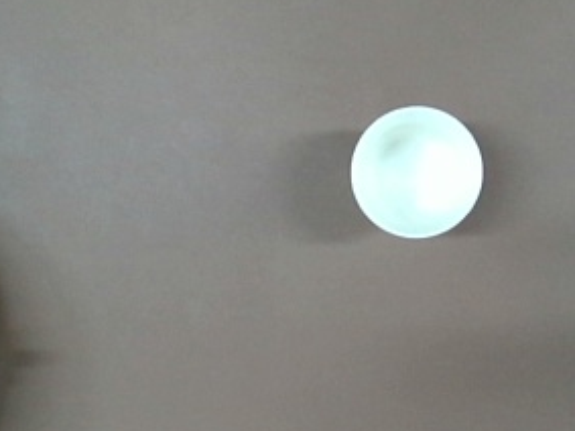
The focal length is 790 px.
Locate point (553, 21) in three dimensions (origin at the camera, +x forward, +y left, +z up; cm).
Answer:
(53.1, -18.1, 13.2)

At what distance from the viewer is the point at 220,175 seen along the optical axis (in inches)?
21.84

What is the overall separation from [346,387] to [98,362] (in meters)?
0.178

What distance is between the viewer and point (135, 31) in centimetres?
55.6

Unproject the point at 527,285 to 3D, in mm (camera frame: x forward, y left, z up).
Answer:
(539, -167, -49)

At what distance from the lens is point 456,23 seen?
53.7 centimetres

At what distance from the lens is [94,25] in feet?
1.830

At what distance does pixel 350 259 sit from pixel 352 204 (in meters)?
0.038

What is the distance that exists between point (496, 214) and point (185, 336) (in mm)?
234

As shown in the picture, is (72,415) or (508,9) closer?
(508,9)

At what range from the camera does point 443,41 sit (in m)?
0.538

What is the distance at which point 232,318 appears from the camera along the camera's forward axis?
55.8 centimetres

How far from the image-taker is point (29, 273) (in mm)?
569

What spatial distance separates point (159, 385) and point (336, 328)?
0.133 meters

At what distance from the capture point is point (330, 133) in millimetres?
547

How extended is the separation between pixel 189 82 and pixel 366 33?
127 mm

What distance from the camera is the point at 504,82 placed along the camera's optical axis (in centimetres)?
53.5

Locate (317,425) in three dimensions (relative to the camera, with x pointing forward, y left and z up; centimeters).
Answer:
(55.5, -2.2, -15.0)

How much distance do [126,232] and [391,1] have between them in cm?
24.4
